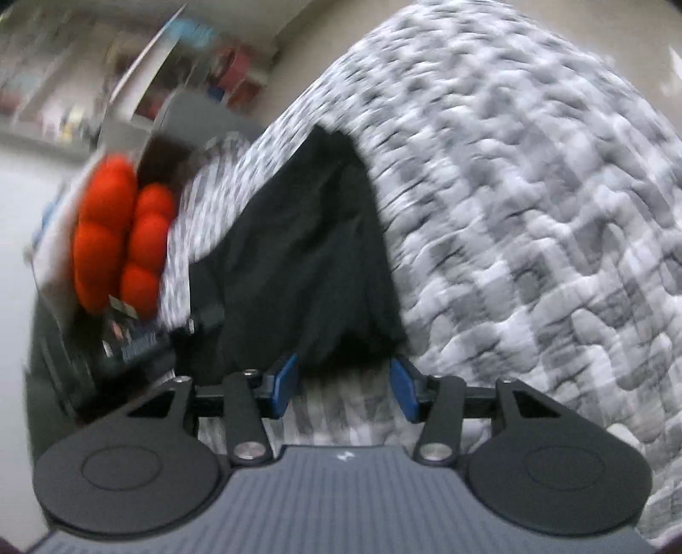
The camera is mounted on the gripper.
How far back from the lens is the surface at (234, 199)? Use a full sentence. Relative to the camera, the surface at (234, 199) sits at a depth of 38.7 cm.
which one closer to camera, the surface at (300, 277) or the surface at (265, 122)? Use a full sentence. When the surface at (300, 277) and the surface at (265, 122) are compared by distance to the camera, the closer is the surface at (300, 277).
Of the two, the surface at (151, 210) and the surface at (480, 258), which one is farther back? Use a full sentence. In terms of distance to the camera, between the surface at (151, 210) and the surface at (480, 258) the larger belongs to the surface at (151, 210).
